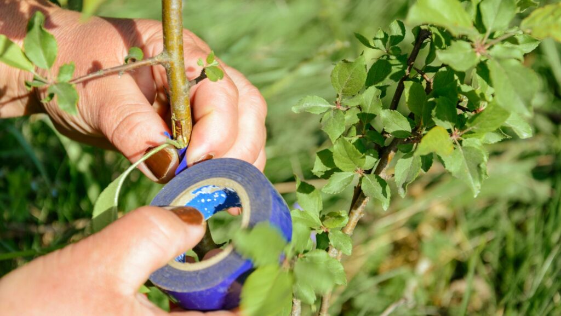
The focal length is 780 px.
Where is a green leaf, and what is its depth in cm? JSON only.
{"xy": [113, 195], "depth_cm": 33.2}
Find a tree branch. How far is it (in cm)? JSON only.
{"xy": [121, 68], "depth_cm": 30.4}
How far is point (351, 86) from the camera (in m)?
0.313
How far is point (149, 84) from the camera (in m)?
0.437
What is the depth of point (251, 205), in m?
0.308
